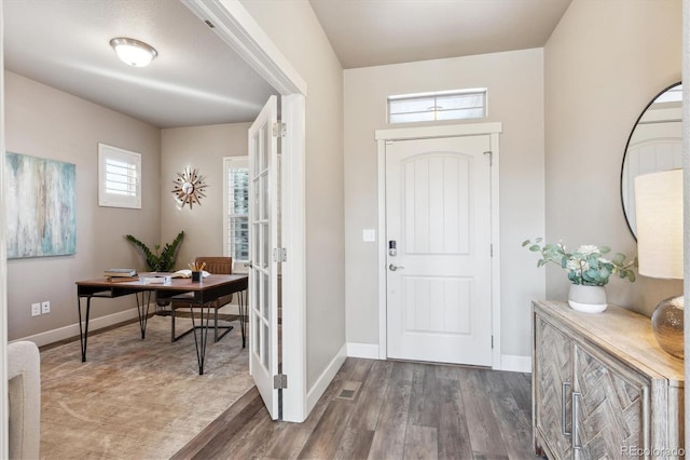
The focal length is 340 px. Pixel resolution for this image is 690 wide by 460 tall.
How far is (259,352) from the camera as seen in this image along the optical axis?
2.49 meters

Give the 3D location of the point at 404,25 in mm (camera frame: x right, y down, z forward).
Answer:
(448, -1531, 2537)

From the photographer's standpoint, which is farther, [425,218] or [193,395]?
[425,218]

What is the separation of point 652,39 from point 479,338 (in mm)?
2325

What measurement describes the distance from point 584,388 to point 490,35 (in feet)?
8.39

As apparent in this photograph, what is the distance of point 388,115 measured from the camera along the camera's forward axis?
3193 mm

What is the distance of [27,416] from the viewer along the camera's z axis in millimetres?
1017

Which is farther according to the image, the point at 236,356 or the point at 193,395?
the point at 236,356

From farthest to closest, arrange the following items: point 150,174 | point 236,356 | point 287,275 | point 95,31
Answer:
point 150,174 > point 236,356 > point 95,31 > point 287,275

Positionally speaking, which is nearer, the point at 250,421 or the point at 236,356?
the point at 250,421

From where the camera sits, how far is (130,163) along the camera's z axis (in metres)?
4.52

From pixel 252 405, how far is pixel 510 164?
9.08 ft

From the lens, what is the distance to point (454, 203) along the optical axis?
118 inches

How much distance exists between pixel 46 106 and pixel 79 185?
2.76ft

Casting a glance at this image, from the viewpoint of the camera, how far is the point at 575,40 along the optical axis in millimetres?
2273

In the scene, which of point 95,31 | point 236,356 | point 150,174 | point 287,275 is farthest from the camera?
point 150,174

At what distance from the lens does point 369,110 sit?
3.19 m

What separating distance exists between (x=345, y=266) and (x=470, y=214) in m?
1.22

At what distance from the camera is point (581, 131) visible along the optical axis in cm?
220

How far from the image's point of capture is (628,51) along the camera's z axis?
169 cm

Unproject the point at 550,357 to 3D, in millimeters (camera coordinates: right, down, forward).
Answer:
(978, 608, 1612)

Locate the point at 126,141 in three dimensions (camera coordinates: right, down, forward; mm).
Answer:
(-2869, -1155, 4449)

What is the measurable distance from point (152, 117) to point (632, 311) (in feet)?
17.2
